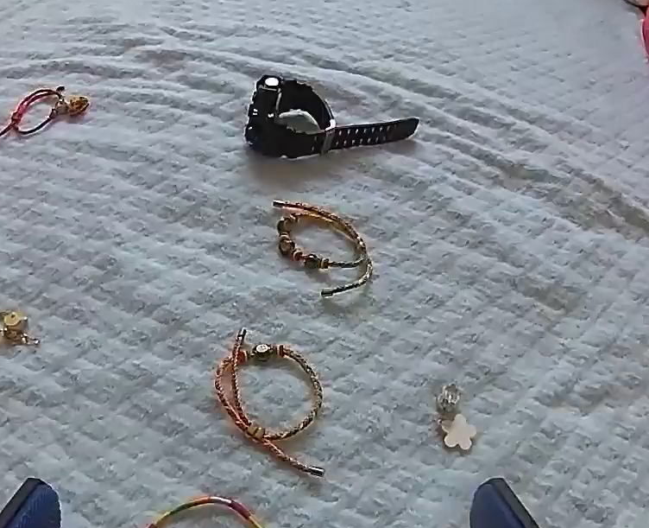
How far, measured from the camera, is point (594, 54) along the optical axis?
0.635m

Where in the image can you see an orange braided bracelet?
[267, 403]

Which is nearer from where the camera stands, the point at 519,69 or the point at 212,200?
the point at 212,200

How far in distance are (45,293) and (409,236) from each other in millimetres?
234

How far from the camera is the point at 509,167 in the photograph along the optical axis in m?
0.417

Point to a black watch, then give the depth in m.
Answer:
[306,118], 0.424 m

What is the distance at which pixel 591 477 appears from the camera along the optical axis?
0.836 feet

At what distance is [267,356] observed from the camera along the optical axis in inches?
10.92

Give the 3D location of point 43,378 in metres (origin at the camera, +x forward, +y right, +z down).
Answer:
(0.252, -0.151, 0.058)

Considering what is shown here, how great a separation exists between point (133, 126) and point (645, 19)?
0.717 metres

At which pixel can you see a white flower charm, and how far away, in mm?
[455, 425], 266 mm

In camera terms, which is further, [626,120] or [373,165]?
[626,120]

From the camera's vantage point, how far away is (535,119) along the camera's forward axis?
47.7 centimetres

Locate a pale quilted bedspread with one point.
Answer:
(522,153)

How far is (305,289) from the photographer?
309mm

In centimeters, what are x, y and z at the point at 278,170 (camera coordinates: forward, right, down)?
(37.3, -3.2, -6.7)

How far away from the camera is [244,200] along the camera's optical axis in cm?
34.8

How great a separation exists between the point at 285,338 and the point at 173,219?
0.376 ft

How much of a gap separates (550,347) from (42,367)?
300 millimetres

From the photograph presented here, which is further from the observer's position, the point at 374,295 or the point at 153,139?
the point at 153,139

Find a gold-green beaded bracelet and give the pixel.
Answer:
[324, 244]

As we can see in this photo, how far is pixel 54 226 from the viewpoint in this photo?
319mm
